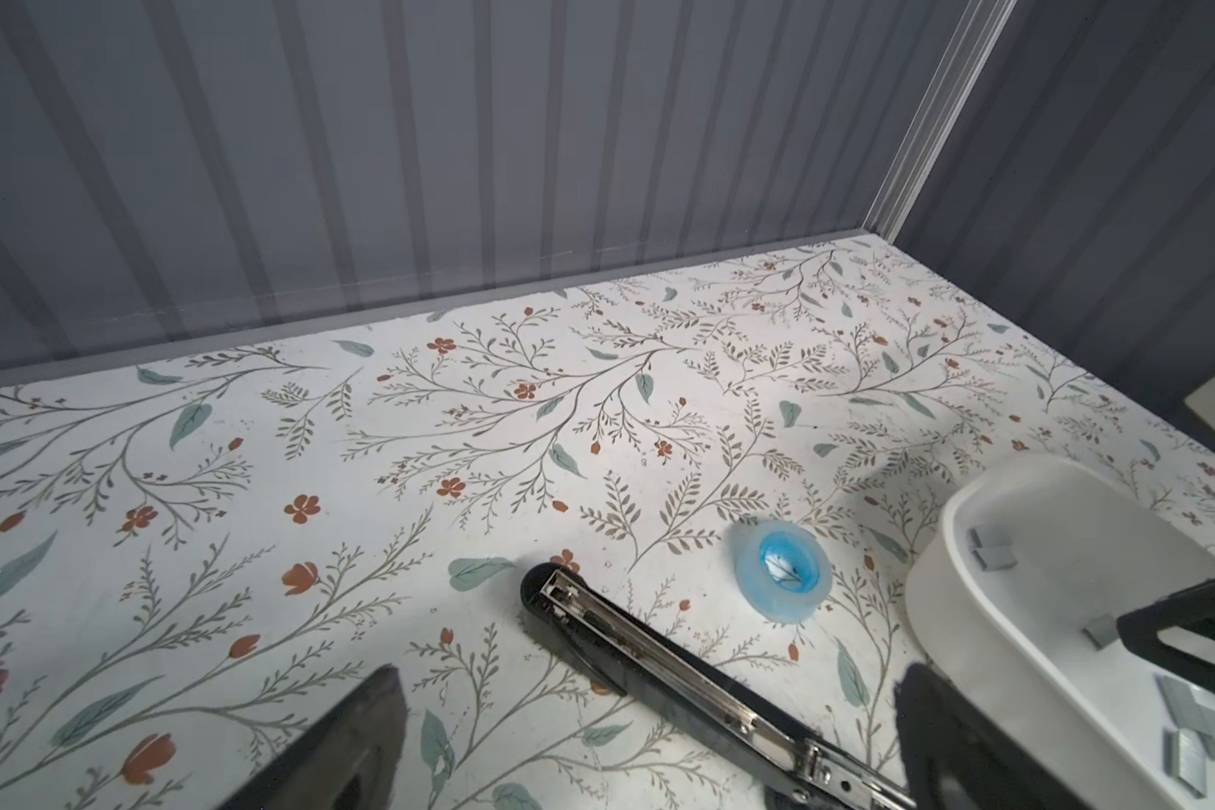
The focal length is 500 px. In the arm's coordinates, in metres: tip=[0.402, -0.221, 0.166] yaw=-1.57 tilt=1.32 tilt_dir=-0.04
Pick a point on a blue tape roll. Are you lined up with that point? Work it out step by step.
Blue tape roll: at (782, 572)
Spot straight below the gripper: below the picture
Error right in the picture ≈ 0.104 m
Error up in the picture ≈ 0.123 m
Picture right, in the arm's axes = (cos(yaw), sin(yaw)) = (cos(-1.57), sin(-1.57)) = (0.001, -1.000)
Picture up, in the arm's axes = (-sin(yaw), cos(yaw)) = (1.000, 0.001)
Move = error right × picture right + error up × picture up = 0.104 × (0.001, -1.000) + 0.123 × (1.000, 0.001) = (0.123, -0.104) m
Target = tip + move = (0.402, -0.221) + (0.123, -0.104) = (0.525, -0.325) m
Length of the move = √(0.123² + (-0.104)²) = 0.161 m
Lined up (within 0.02 m)? 0.161 ≥ 0.02, so no
